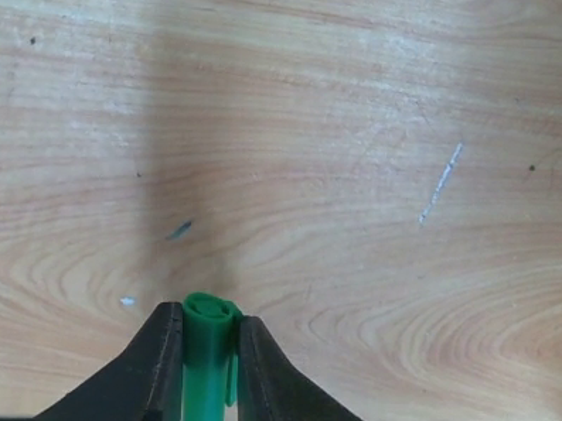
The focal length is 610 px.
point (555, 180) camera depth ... 15.6 cm
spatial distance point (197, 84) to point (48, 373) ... 9.5 cm
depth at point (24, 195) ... 14.3 cm
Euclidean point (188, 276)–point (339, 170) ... 4.7 cm
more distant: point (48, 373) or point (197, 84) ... point (48, 373)
